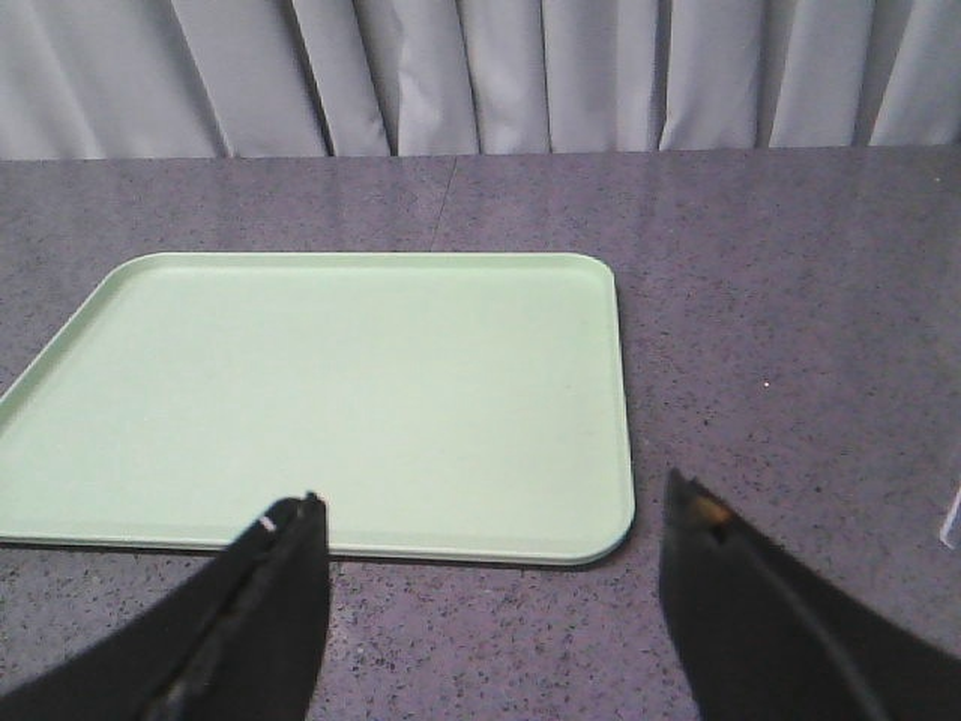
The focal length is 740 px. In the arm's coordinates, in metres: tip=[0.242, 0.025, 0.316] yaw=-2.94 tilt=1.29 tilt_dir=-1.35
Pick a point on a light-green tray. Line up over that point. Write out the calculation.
Light-green tray: at (439, 391)
Where the gripper would land: below the picture
Error right in the picture ≈ -0.045 m
Error up in the picture ≈ 0.266 m
Picture right, in the arm's axes = (cos(yaw), sin(yaw)) = (cos(-2.94), sin(-2.94)) = (-0.980, -0.200)
Picture up, in the arm's axes = (-sin(yaw), cos(yaw)) = (0.200, -0.980)
Move = error right · picture right + error up · picture up = -0.045 · (-0.980, -0.200) + 0.266 · (0.200, -0.980) = (0.097, -0.252) m
Target = tip + move = (0.242, 0.025) + (0.097, -0.252) = (0.339, -0.227) m
Length of the move = √(0.097² + (-0.252)²) = 0.270 m
Already lined up (within 0.02 m)? 0.270 ≥ 0.02, so no
